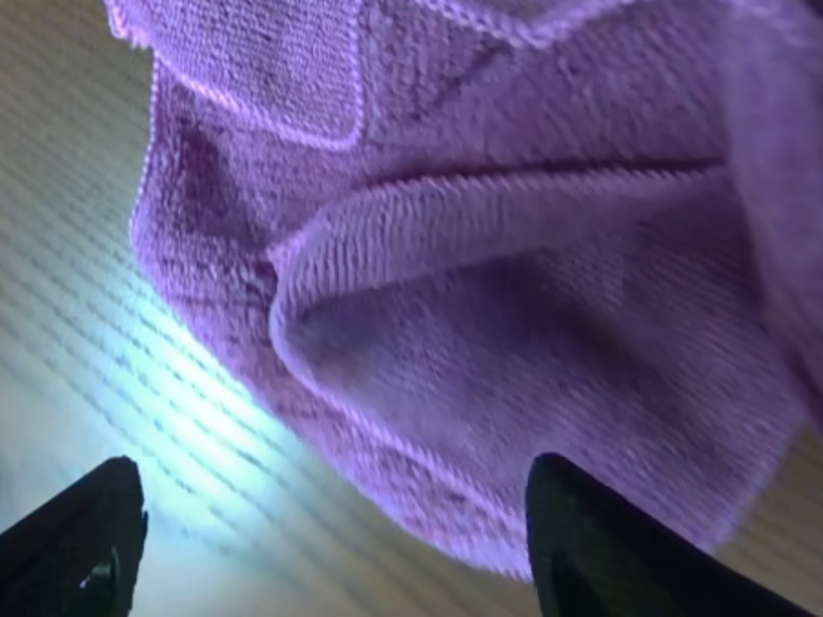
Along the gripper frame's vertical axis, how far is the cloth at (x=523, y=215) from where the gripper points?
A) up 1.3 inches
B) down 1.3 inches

A) up 1.3 inches

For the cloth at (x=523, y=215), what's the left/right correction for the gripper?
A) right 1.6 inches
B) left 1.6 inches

A) right 1.6 inches

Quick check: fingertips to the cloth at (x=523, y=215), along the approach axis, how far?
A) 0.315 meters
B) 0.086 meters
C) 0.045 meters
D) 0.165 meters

C) 0.045 meters

